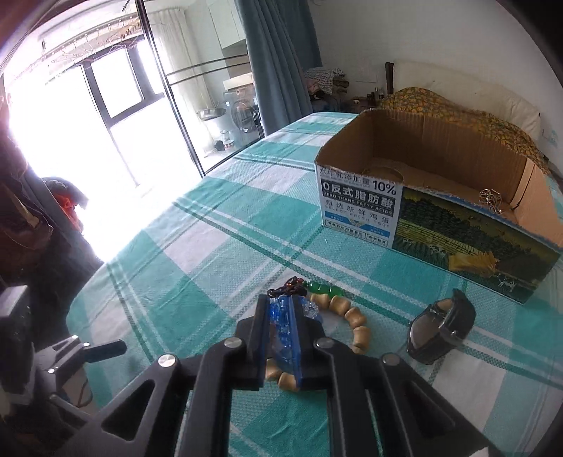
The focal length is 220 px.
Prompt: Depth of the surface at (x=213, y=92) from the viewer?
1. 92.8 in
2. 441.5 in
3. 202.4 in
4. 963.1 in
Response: 1.

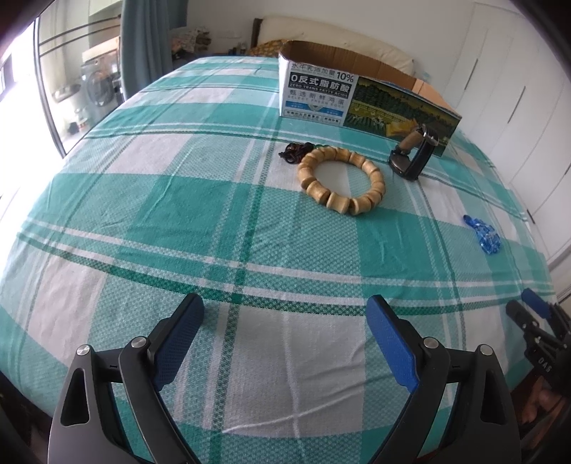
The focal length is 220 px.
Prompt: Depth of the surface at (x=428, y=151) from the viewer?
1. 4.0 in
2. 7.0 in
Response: 2.

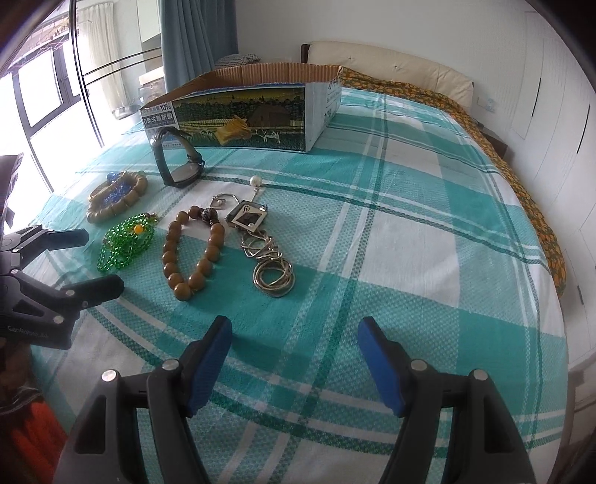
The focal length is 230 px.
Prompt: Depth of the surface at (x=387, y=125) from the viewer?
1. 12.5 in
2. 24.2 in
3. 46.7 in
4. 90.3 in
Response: 1.

